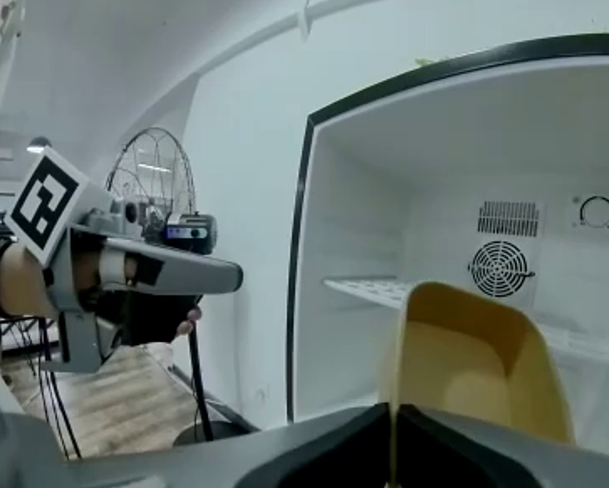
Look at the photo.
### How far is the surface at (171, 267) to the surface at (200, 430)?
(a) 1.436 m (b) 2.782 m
a

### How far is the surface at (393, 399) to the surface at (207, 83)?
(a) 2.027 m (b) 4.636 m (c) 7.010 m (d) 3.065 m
a

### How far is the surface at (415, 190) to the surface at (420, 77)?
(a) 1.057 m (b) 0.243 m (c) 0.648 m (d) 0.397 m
b

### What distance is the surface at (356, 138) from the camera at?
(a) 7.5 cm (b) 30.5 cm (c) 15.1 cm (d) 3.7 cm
b

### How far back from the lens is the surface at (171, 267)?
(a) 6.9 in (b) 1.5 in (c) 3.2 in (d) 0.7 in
a

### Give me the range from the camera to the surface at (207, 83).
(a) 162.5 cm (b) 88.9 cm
a

